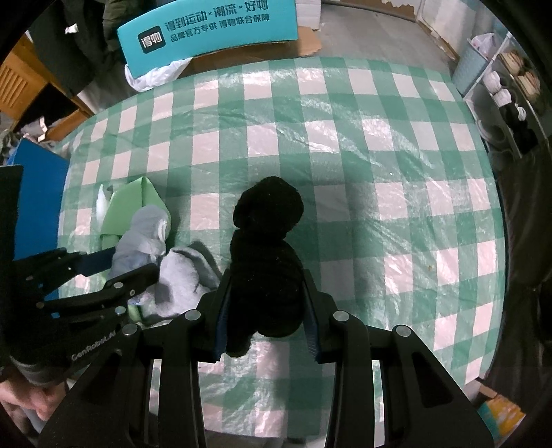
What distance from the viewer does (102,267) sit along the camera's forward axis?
14.4 centimetres

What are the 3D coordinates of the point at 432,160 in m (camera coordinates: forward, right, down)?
(0.167, 0.174, -0.065)

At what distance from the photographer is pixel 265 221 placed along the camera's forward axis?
10.1 cm

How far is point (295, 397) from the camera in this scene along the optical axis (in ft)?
0.47

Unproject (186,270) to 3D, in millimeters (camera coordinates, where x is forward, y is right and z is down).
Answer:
(150, -61, 36)

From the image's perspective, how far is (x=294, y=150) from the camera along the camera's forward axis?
195mm

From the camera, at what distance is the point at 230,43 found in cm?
28.6

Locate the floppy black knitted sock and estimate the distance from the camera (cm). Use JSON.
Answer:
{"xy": [267, 252], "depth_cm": 10.1}

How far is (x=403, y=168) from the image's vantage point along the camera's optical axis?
6.90 inches

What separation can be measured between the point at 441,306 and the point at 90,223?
1.339ft

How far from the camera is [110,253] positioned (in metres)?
0.15

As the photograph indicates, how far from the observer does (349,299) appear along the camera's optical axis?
0.17 m

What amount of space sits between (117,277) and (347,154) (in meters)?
0.22

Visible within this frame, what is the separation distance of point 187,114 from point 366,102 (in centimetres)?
19.9

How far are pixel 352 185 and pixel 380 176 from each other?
3.1cm

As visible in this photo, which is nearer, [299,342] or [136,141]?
[299,342]

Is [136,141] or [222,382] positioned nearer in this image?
[222,382]

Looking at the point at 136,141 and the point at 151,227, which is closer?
the point at 151,227

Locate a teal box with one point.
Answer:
(207, 38)
